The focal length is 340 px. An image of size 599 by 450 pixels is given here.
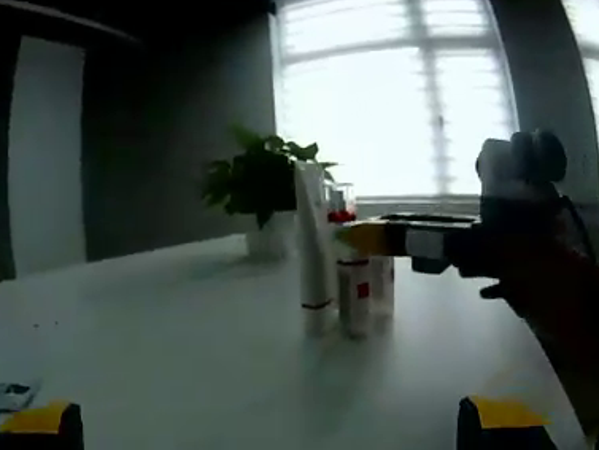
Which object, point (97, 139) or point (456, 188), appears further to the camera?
point (97, 139)

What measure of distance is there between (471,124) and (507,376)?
216.9 cm

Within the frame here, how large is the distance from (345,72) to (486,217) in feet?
7.73

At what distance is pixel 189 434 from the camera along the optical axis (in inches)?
7.19

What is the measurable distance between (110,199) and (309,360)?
3353mm

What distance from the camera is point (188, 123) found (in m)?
2.66

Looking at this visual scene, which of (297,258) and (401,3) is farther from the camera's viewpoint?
(401,3)

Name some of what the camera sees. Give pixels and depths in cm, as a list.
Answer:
- small flat card (5, 398): 17.8 cm
- potted plant (262, 183): 86.5 cm
- white table (202, 361): 29.6 cm
- tall white tube (313, 244): 35.1 cm

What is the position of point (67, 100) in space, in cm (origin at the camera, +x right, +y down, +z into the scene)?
(-198.1, -114.8, 230.6)

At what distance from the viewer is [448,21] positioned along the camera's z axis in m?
1.94

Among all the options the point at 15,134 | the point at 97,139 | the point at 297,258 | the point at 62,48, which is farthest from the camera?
the point at 97,139

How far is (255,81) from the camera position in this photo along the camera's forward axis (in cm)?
243.2

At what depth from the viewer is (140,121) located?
2844 mm

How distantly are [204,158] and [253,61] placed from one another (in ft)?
2.90

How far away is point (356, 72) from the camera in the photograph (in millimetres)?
2256

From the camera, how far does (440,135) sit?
2081 mm

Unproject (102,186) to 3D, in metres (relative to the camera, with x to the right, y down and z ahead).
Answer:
(-2.016, -0.433, 3.055)

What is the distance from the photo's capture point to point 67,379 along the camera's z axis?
23.5 cm
